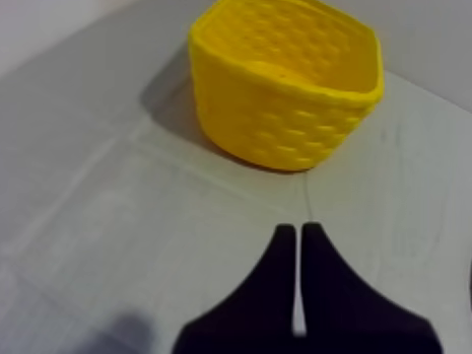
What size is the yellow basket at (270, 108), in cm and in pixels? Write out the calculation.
Actual size ≈ 17.6 cm
Edges: (190, 35), (361, 120)
Size in pixels = √((361 - 190)² + (120 - 35)²) = 191 px
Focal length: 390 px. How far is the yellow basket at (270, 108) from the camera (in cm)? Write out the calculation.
Distance from the camera = focal length × actual size / size in pixels = 390 × 17.6 / 191 = 35.9 cm
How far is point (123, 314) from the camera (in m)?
0.252
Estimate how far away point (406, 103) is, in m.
0.616
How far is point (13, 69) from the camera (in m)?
0.392
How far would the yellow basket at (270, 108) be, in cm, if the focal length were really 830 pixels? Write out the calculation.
Distance from the camera = focal length × actual size / size in pixels = 830 × 17.6 / 191 = 76.5 cm
